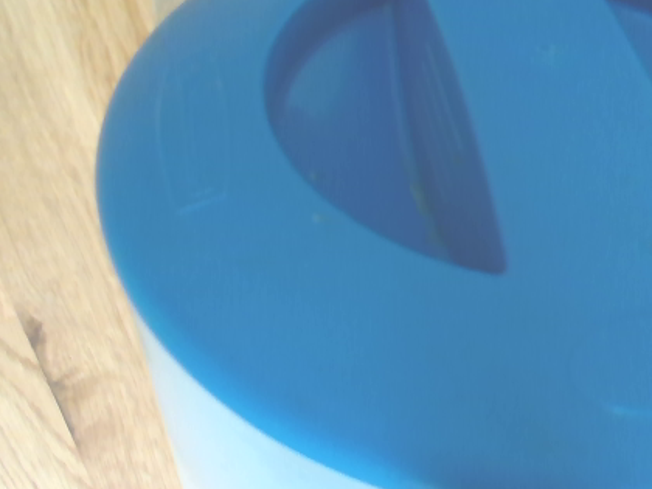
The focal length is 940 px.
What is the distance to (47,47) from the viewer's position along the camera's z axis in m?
0.337

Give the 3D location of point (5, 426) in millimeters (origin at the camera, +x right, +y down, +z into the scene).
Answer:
(-118, 67, 346)

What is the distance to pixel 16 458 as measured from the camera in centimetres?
34.8

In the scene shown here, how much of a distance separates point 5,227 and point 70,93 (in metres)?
0.053

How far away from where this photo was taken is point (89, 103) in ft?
1.128

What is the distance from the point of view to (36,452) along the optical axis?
0.351 m

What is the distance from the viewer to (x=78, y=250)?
1.141ft

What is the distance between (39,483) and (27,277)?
7.9cm

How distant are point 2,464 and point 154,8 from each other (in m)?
0.176

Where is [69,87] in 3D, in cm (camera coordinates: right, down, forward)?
(-9.1, -5.5, 34.1)

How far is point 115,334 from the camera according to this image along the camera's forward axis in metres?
0.356

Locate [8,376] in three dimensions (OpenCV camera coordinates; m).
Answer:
(-0.116, 0.048, 0.344)

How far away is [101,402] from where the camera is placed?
1.171 feet

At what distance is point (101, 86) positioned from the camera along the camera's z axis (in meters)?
0.344

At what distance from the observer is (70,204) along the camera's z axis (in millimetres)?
345
